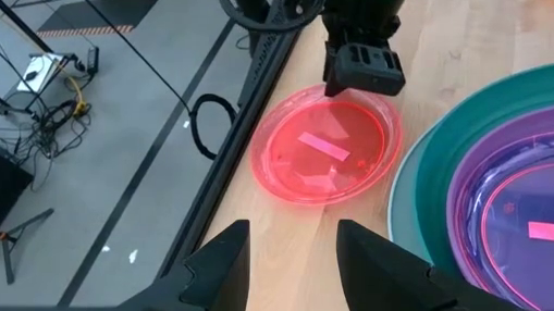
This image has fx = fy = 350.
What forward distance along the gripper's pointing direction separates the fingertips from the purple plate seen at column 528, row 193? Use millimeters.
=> Something like 140 millimeters.
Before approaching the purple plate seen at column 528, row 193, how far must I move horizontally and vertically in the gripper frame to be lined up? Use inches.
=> Shift 7.2 inches to the right and 1.6 inches down.
